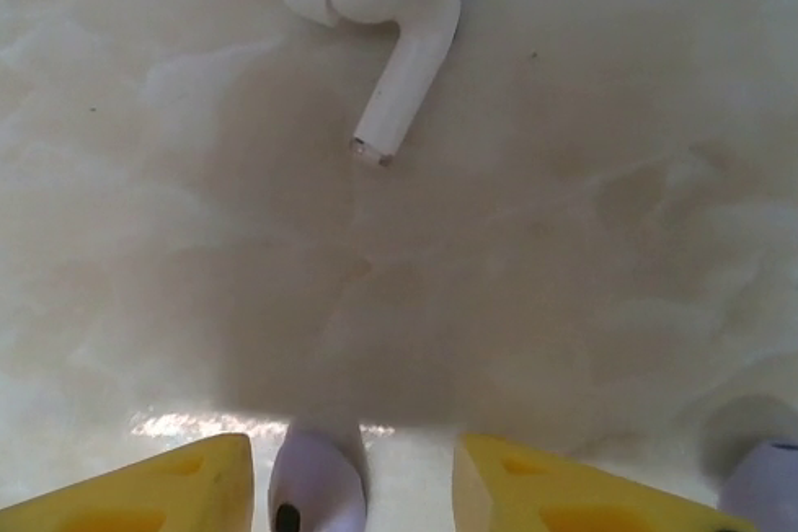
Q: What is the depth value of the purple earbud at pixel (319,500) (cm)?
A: 10 cm
